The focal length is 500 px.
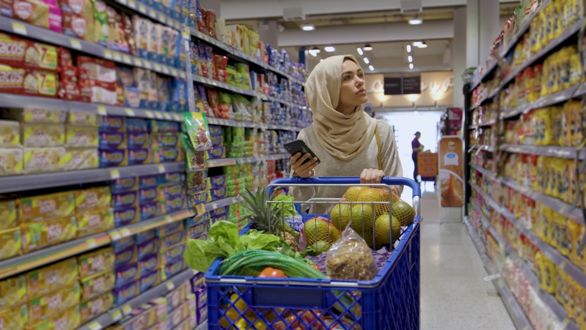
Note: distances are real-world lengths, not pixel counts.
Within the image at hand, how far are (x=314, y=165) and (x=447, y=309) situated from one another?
2.63 m

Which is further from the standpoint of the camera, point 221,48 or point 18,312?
point 221,48

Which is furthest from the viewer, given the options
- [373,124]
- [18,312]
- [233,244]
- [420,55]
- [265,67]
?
[420,55]

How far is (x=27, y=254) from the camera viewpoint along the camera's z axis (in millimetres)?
2059

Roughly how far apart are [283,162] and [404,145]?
21446 mm

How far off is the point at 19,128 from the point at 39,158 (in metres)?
0.15

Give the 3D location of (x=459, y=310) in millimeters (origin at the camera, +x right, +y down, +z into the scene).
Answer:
(1297, 1133, 3871)

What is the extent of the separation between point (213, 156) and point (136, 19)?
4.53ft

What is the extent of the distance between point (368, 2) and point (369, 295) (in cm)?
978

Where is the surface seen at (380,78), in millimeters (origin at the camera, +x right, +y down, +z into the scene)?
(3553, -3516, 20125)

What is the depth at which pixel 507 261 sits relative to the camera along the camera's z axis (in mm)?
3816

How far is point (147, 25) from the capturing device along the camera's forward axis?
2852 mm

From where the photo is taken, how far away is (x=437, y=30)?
13.5 m

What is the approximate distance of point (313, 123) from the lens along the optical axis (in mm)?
2426

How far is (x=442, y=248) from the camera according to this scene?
6074 mm

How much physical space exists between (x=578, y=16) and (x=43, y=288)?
8.37ft

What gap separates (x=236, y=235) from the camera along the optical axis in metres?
1.31

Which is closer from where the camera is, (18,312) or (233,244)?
(233,244)

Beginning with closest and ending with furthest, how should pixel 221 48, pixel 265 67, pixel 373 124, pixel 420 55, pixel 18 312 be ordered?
pixel 18 312 → pixel 373 124 → pixel 221 48 → pixel 265 67 → pixel 420 55

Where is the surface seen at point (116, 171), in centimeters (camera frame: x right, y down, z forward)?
(-92, 3, 260)

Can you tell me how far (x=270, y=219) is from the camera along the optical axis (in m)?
1.55

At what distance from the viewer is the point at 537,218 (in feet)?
9.50

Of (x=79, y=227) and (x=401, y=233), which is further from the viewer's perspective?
(x=79, y=227)
